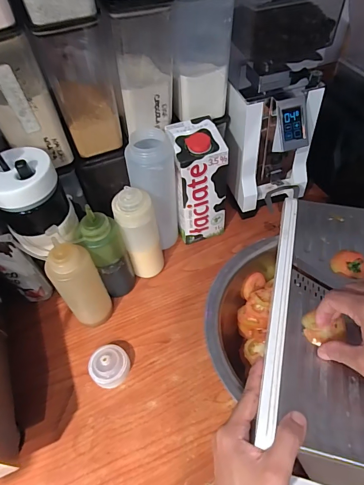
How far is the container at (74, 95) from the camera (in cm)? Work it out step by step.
Opposite edges: (62, 23), (93, 156)
Physical span ≈ 19.7 cm
Span in pixels = √((93 - 62)² + (156 - 23)²) = 137 px
Focal length ≈ 340 px
Depth = focal length × physical span / span in pixels = 340 × 19.7 / 137 = 48.9 cm
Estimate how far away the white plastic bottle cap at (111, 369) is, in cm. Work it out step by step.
Opposite edges: (109, 344), (109, 389)
Physical span ≈ 6.4 cm
Span in pixels = 389 - 344 = 45 px
Depth = focal length × physical span / span in pixels = 340 × 6.4 / 45 = 48.4 cm
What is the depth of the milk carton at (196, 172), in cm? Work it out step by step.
Opposite edges: (194, 119), (210, 237)
Physical span ≈ 19.6 cm
Span in pixels = √((210 - 194)² + (237 - 119)²) = 119 px
Depth = focal length × physical span / span in pixels = 340 × 19.6 / 119 = 56.0 cm
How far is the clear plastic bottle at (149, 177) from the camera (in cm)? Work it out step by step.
Opposite edges: (145, 128), (165, 250)
Physical span ≈ 19.7 cm
Span in pixels = √((165 - 145)² + (250 - 128)²) = 124 px
Depth = focal length × physical span / span in pixels = 340 × 19.7 / 124 = 54.0 cm
